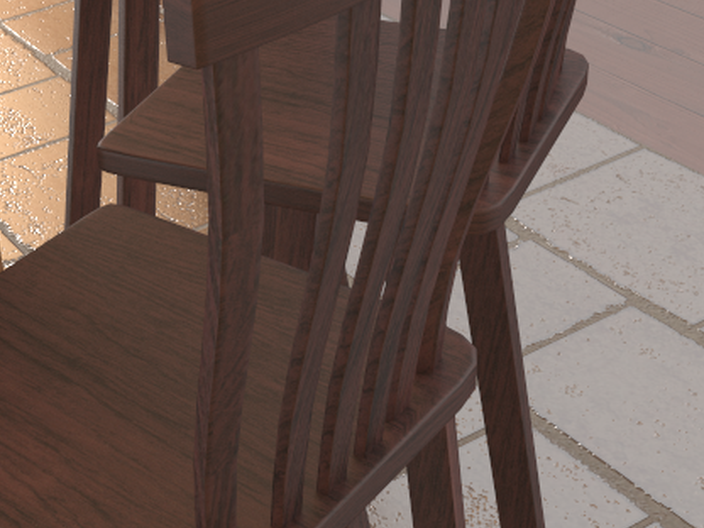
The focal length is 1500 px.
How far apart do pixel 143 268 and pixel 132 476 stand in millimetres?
281

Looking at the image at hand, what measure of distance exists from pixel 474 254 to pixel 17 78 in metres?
2.12

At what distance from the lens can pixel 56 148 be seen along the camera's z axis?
3304 mm

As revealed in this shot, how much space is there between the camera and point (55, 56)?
12.2ft

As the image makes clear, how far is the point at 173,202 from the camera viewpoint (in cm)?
310

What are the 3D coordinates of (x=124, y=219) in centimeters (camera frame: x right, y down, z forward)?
(-21, -4, 140)

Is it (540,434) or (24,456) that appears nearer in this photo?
(24,456)

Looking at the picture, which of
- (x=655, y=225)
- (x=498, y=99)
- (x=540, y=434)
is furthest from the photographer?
(x=655, y=225)

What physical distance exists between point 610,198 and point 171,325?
196cm

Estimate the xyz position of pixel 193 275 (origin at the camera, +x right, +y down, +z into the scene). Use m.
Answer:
(-0.14, 0.01, 1.32)

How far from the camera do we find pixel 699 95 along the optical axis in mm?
3459

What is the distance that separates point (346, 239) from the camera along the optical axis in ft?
2.94

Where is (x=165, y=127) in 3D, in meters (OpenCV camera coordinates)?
(-0.19, -0.14, 1.55)

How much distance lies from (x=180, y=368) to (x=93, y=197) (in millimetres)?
1269

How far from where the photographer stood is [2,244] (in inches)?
117

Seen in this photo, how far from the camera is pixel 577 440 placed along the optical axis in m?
2.46

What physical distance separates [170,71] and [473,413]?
4.80ft

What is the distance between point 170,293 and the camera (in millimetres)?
1296

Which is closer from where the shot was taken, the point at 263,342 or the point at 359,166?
the point at 359,166

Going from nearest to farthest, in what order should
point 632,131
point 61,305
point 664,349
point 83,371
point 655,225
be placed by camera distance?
1. point 83,371
2. point 61,305
3. point 664,349
4. point 655,225
5. point 632,131

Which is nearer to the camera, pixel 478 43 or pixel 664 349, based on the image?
pixel 478 43

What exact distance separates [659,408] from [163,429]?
153 centimetres

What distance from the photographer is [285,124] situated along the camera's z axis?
61.2 inches
